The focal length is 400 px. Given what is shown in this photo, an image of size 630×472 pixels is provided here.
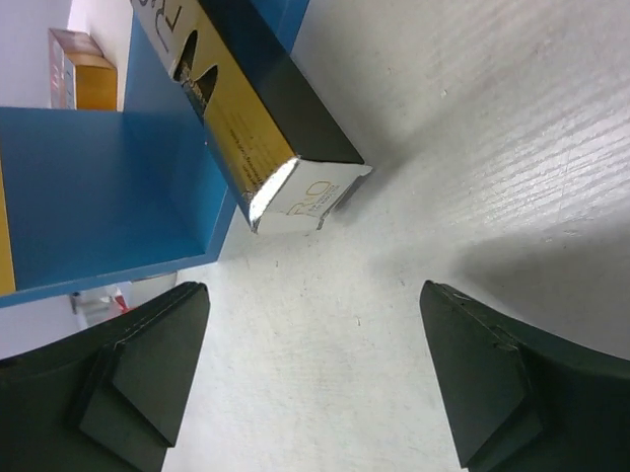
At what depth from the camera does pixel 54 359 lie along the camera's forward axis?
0.255ft

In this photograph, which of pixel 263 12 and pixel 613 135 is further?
pixel 263 12

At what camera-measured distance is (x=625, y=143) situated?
11.3 cm

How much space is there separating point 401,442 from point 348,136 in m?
0.15

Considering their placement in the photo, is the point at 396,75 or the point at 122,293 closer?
the point at 396,75

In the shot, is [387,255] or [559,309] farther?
[387,255]

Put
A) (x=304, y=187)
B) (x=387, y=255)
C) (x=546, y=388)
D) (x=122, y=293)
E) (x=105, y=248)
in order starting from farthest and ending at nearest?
(x=122, y=293) → (x=105, y=248) → (x=387, y=255) → (x=304, y=187) → (x=546, y=388)

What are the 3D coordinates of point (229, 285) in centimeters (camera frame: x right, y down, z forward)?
(-6.6, 3.8, 30.9)

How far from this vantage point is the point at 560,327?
13.3 centimetres

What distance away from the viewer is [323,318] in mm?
229

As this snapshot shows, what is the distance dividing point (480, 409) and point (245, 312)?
0.714 feet

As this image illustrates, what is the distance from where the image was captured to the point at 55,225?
27.2 centimetres

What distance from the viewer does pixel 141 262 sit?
0.28m

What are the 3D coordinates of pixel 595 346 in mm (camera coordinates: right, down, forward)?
(90, 36, 126)

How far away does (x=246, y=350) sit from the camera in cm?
30.4

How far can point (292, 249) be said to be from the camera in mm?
242

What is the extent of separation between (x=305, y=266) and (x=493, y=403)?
0.15 m

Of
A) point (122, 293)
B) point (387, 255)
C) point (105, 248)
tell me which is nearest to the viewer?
point (387, 255)

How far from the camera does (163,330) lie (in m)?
0.11

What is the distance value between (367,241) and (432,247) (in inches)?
1.42

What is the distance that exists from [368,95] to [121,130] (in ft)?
0.93

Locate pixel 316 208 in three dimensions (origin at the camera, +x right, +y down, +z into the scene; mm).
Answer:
(0, -13, 180)

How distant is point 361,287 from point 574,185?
0.10m
